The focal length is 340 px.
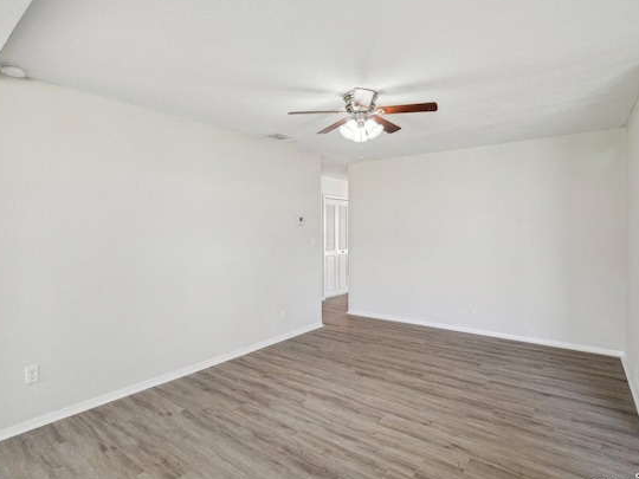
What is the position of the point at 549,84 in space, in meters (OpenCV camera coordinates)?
(1.76, -1.19, 2.70)

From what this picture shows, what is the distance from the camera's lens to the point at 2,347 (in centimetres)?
232

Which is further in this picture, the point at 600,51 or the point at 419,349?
the point at 419,349

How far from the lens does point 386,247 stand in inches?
221

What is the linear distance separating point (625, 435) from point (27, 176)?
462 centimetres

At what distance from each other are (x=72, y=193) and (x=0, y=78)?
87 centimetres

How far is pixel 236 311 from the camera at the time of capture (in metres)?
3.95

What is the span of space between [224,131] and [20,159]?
187 cm

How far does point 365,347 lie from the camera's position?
435 cm

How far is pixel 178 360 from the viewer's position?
133 inches

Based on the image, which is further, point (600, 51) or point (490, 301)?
point (490, 301)

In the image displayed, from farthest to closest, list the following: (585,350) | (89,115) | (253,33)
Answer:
(585,350) > (89,115) > (253,33)

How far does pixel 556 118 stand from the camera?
11.7 feet

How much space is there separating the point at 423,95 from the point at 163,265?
2.78 m

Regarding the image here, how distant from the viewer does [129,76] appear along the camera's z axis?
7.97 feet

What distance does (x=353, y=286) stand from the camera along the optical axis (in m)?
5.97

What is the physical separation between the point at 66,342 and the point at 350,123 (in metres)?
2.83

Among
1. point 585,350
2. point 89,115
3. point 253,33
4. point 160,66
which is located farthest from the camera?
point 585,350

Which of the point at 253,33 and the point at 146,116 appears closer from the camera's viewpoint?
the point at 253,33

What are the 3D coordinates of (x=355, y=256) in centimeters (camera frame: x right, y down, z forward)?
(61, 28, 593)

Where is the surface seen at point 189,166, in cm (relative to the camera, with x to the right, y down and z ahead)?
(-133, -75, 346)

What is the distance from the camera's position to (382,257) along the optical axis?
566cm

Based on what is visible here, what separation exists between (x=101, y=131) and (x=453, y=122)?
3.34 metres
